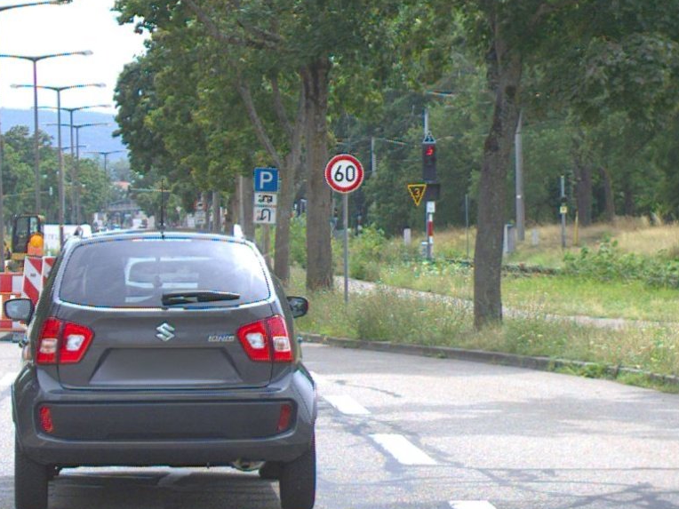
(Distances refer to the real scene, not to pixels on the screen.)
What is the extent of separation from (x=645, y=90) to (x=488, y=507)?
70.8ft

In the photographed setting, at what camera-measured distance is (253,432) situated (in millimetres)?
15591

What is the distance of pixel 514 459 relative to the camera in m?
21.1

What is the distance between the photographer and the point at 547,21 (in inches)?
1625

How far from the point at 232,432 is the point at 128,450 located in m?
0.56

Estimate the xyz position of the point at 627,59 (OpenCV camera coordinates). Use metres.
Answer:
(3.61, -2.42, 38.33)

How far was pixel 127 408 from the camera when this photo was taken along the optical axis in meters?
15.5

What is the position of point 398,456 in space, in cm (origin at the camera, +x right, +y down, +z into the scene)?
(42, 140, 2131)

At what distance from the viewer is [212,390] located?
1559 cm

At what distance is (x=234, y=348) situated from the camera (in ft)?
51.2

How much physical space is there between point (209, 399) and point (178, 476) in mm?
829

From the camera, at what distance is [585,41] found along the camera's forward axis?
4008 cm

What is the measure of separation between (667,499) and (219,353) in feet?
11.9

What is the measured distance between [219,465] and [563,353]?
2163 centimetres

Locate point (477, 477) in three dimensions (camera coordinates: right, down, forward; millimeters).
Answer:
(877, 1412, 19398)

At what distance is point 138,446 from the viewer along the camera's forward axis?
15508 millimetres

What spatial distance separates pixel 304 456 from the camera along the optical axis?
15662 millimetres

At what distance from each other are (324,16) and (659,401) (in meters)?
24.4
